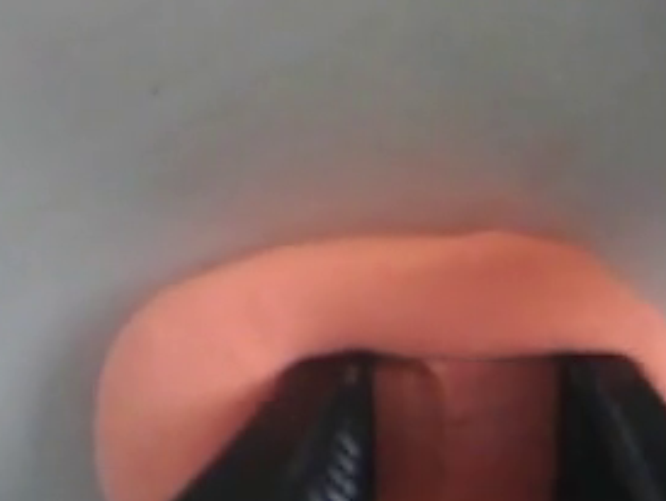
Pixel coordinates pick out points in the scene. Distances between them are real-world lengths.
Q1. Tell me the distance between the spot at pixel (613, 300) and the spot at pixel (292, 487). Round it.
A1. approx 4 cm

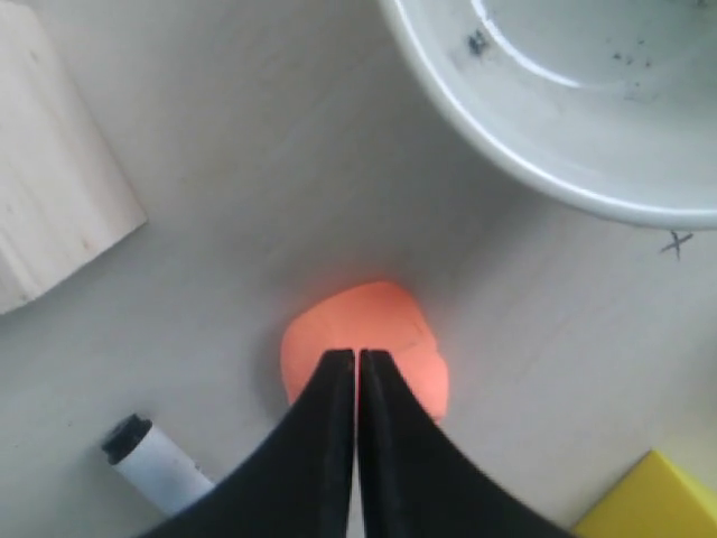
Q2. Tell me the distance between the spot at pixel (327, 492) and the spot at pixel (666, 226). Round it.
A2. approx 8 cm

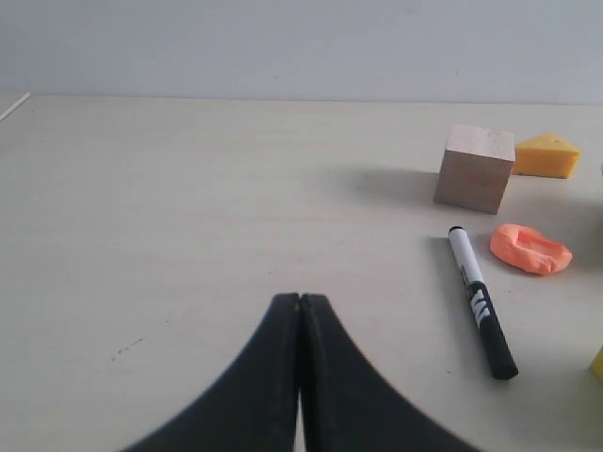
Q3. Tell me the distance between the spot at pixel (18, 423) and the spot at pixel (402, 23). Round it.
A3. approx 58 cm

